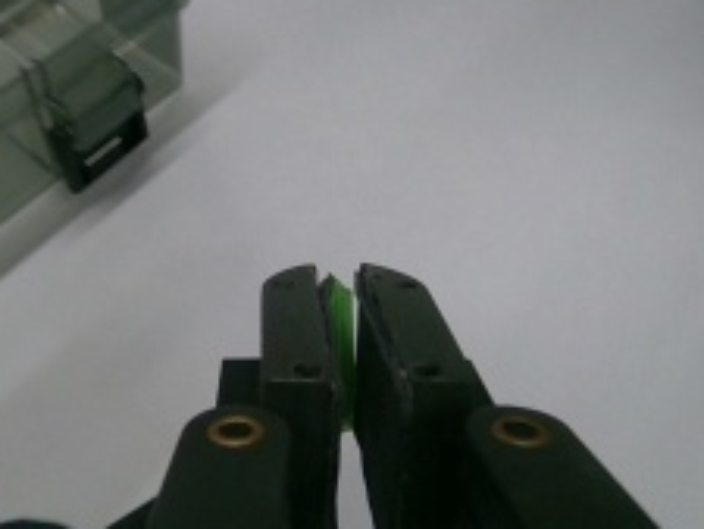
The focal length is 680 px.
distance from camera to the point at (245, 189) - 18.9 cm.
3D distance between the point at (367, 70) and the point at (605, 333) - 10.6 cm.
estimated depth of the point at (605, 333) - 18.6 cm.
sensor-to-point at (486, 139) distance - 21.4 cm.
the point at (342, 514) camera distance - 14.8 cm.
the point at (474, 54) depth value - 23.2 cm.
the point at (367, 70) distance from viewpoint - 22.0 cm.
